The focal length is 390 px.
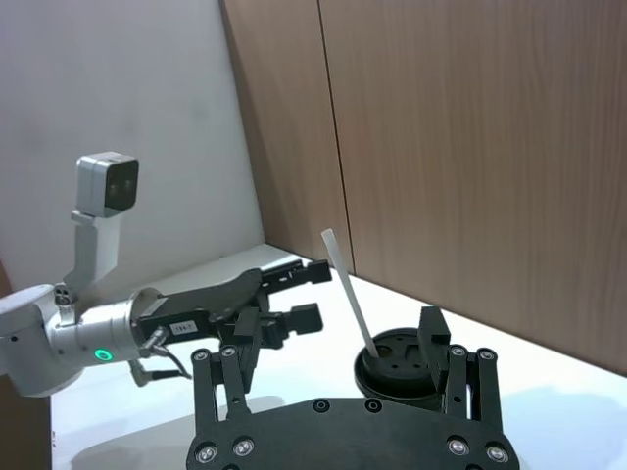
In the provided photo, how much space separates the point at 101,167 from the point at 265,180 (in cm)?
69.0

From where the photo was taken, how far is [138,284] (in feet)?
2.918

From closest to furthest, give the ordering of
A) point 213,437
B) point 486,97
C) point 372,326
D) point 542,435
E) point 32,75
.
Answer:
point 213,437 < point 542,435 < point 486,97 < point 372,326 < point 32,75

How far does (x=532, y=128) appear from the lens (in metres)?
0.398

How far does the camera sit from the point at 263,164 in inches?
36.51

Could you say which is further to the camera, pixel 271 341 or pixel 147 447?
pixel 147 447

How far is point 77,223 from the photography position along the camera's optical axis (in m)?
0.284

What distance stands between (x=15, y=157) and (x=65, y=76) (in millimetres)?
180

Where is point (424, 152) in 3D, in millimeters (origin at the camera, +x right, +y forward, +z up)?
(149, 523, 113)

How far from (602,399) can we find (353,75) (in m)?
0.515

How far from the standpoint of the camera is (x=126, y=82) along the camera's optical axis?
79.6cm

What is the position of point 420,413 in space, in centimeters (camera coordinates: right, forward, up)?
(3.0, 10.8, -5.0)

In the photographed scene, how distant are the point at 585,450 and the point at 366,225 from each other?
16.74 inches

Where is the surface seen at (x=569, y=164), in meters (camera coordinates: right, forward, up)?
(0.253, 0.379, 0.071)

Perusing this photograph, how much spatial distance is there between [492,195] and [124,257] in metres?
0.761

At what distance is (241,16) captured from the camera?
81.3 centimetres

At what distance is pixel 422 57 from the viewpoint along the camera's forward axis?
48.2 cm

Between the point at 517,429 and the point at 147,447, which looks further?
the point at 147,447

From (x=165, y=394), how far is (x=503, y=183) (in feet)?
1.616

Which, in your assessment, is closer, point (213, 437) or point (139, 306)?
point (213, 437)

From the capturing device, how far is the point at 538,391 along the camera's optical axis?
39.4cm

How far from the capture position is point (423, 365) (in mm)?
296

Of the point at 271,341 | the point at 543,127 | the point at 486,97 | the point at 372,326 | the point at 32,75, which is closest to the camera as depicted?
the point at 271,341
